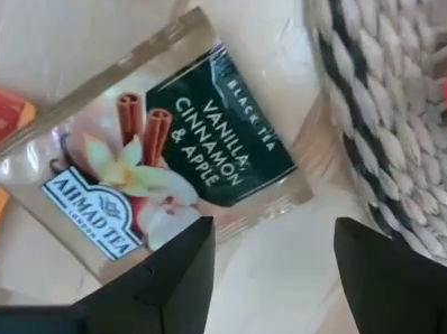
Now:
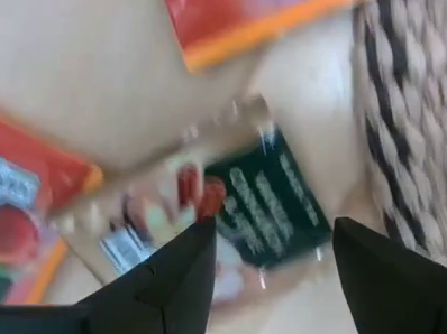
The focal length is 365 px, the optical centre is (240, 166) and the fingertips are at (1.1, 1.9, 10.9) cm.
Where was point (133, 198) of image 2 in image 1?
[71, 135]
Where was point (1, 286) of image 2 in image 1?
out of view
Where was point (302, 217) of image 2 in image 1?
[258, 146]
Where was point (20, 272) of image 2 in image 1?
out of view
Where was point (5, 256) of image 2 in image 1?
out of view
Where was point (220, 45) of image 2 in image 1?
out of view
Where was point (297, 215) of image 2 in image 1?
[252, 143]
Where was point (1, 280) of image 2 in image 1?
out of view
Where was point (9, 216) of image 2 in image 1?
out of view
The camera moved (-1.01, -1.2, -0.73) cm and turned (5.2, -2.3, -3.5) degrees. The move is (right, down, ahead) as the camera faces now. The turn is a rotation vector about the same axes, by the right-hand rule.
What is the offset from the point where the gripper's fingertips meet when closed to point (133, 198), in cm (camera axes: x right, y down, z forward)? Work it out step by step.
In image 1: (71, 135)
Lens distortion: small
Corrected for the turn = (71, 135) rotated by (-5.2, 2.3, 3.5) degrees = (90, 159)
Parallax in x = 90 − 133 = -43 px
Pixels from centre = 90 − 240 = -150 px
Depth = (focal length × move right − pixels from centre × move ahead) ÷ parallax = (365 × (-1.01) − (-150) × (-0.73)) ÷ (-43) = (-368.65 − 109.5) ÷ (-43) = -478.15 ÷ (-43) = 11.1 cm
Right of the camera = (x − centre x) × depth ÷ focal length = (133 − 240) × 11.1 ÷ 365 = -3.3 cm
Down from the camera = (y − centre y) × depth ÷ focal length = (198 − 166) × 11.1 ÷ 365 = 1.0 cm
Offset = (right, down, depth) − fingertips = (-3.3, 1.0, 11.1) − (1.1, 1.9, 10.9) = (-4.4, -0.9, 0.2) cm
Would closing now pinch that exact spot? maybe
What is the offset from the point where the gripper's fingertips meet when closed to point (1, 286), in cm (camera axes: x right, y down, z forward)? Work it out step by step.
In image 1: out of view, so can't triangulate
Depth by eye ≈ 11.6 cm
Right of the camera = (x − centre x) × depth ÷ focal length = (1 − 240) × 11.6 ÷ 365 = -7.6 cm
Down from the camera = (y − centre y) × depth ÷ focal length = (286 − 166) × 11.6 ÷ 365 = 3.8 cm
Offset = (right, down, depth) − fingertips = (-7.6, 3.8, 11.6) − (1.1, 1.9, 10.9) = (-8.7, 1.9, 0.7) cm
Would closing now pinch that exact spot? no
